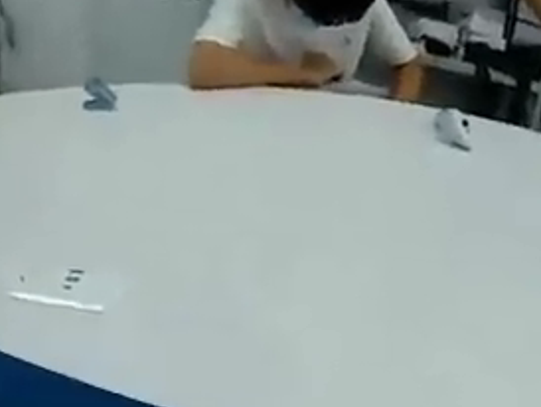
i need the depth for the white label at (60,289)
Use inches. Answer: About 12.2 in
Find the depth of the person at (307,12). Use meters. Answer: About 0.783 m
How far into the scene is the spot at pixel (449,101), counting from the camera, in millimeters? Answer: About 1873 mm
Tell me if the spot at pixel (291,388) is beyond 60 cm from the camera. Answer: No
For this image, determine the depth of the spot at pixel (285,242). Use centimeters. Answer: About 38.3 cm
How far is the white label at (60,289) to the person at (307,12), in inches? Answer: About 27.7 in
